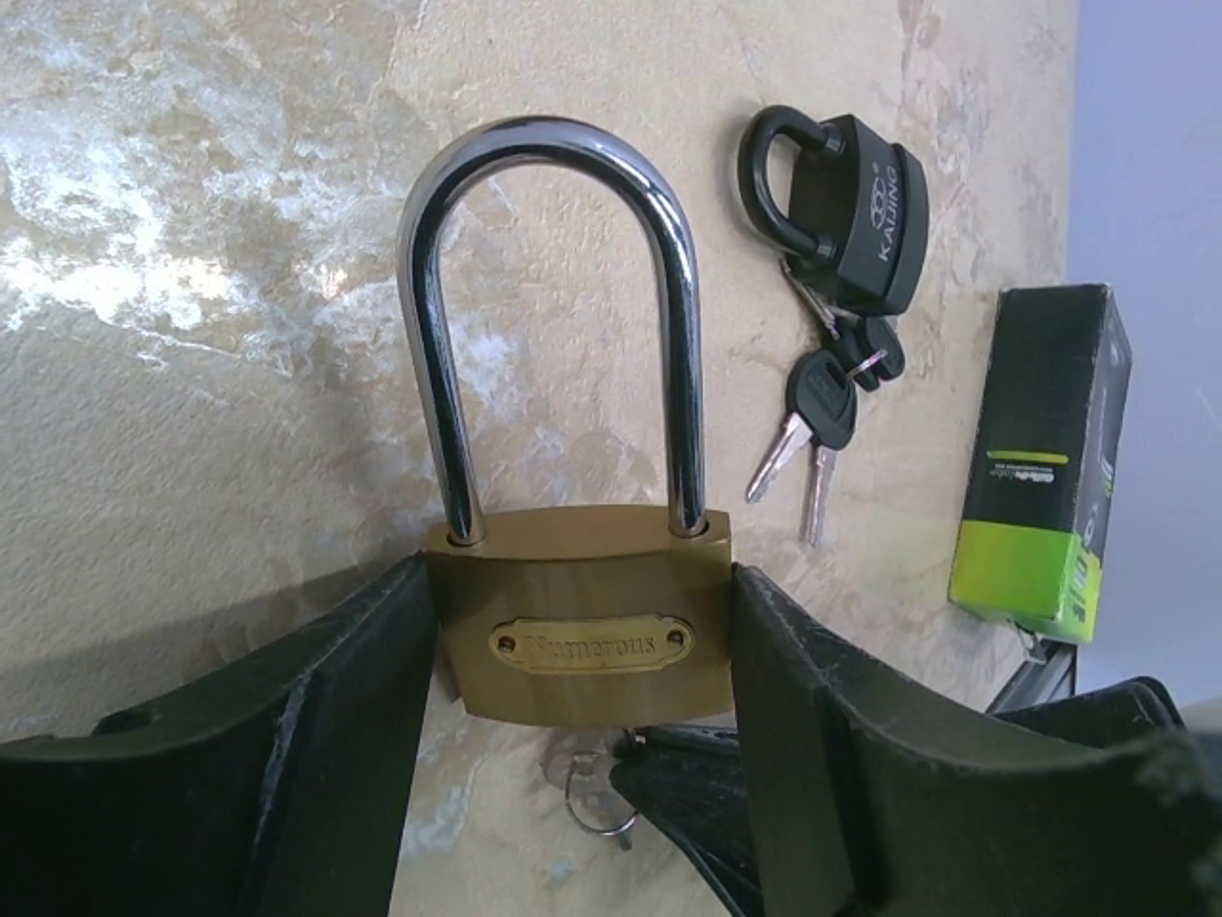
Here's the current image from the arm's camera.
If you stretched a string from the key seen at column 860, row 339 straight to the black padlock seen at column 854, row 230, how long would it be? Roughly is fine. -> About 48 mm.
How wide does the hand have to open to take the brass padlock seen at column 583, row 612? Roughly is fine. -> It's about 45 mm across.
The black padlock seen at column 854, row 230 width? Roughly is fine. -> About 52 mm, judging by the image.
